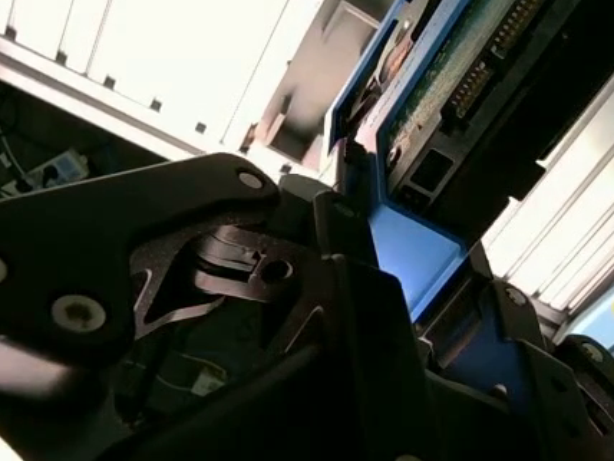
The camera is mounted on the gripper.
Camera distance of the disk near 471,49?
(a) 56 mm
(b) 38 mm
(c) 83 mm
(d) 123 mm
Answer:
(d) 123 mm
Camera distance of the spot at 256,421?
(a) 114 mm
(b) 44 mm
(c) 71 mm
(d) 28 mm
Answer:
(c) 71 mm
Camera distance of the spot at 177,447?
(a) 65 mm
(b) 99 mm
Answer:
(a) 65 mm
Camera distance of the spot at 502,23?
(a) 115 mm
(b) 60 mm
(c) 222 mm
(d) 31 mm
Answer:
(a) 115 mm
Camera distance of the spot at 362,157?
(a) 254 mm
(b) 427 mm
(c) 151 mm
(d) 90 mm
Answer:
(c) 151 mm
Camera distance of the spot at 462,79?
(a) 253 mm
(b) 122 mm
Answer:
(b) 122 mm
